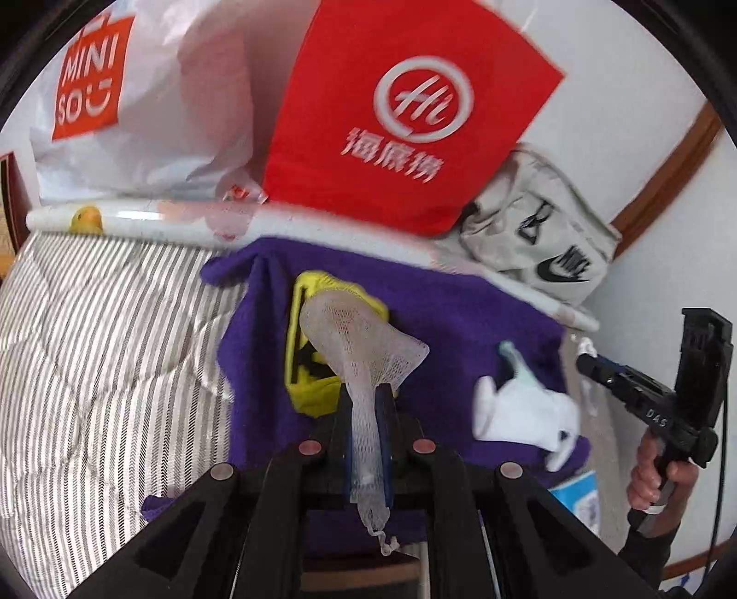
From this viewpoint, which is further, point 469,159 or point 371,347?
point 469,159

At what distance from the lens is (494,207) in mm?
311

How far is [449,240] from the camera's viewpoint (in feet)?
1.23

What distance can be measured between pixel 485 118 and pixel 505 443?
0.30 m

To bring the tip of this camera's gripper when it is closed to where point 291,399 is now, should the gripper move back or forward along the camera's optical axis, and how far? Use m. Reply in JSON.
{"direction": "forward", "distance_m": 0.045}

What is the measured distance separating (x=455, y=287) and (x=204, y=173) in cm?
25.1

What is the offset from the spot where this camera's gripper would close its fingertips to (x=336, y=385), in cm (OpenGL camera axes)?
(-1.5, -0.2, -2.6)

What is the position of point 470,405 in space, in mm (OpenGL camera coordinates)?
(95, -76, -232)

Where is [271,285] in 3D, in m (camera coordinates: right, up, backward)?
(-0.065, 0.024, -0.192)

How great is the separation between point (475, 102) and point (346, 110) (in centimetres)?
11.6

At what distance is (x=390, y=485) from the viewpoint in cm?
6.7

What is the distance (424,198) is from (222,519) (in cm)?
31.0

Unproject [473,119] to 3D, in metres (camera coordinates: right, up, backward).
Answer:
(0.101, 0.186, -0.199)

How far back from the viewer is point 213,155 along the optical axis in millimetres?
183

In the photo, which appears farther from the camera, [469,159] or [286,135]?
[469,159]

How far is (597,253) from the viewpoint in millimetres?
343

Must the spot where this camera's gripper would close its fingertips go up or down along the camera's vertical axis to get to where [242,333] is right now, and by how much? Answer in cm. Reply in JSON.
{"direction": "up", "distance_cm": 2.7}

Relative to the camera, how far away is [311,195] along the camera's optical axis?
0.27m

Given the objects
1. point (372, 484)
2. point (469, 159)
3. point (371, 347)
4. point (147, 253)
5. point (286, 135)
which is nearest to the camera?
point (372, 484)

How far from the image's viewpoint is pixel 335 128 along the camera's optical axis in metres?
0.21

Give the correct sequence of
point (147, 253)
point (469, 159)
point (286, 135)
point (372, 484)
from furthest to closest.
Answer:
point (469, 159) → point (286, 135) → point (147, 253) → point (372, 484)

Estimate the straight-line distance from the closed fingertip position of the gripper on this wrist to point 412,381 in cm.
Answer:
10.2

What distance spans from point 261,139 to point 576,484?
0.44 metres

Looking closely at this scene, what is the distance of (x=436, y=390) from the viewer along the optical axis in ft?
0.75

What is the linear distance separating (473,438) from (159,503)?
23.8 centimetres

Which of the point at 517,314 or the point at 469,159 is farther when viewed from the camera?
the point at 517,314

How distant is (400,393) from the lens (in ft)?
0.70
